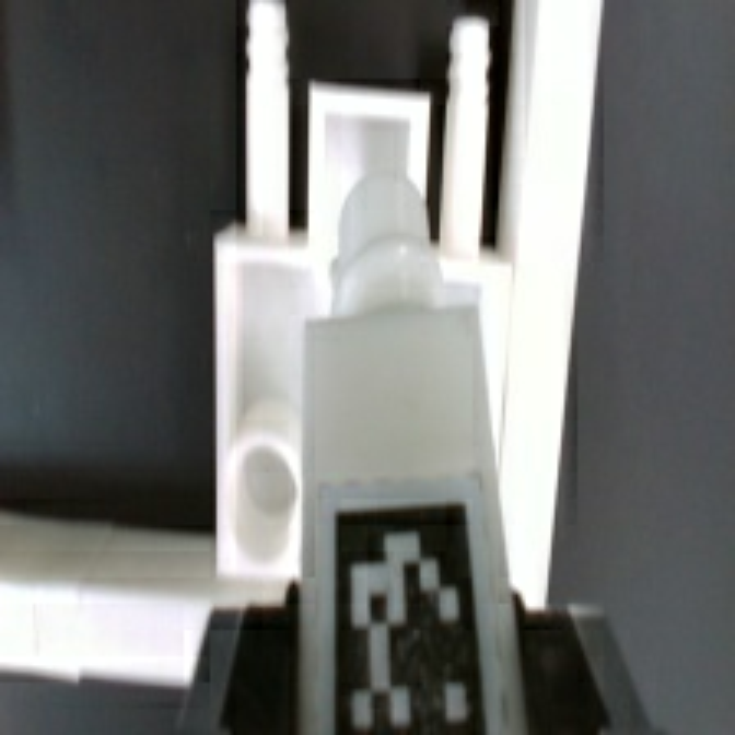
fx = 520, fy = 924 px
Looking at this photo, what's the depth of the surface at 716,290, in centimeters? ~21.4 cm.
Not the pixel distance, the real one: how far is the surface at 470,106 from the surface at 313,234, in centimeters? ~6.3 cm.
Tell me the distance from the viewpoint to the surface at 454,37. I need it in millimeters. ~190 mm.
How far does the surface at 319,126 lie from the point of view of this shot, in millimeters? ~185 mm.
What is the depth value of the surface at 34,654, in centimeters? ~19.1 cm.
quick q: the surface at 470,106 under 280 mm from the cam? Yes.
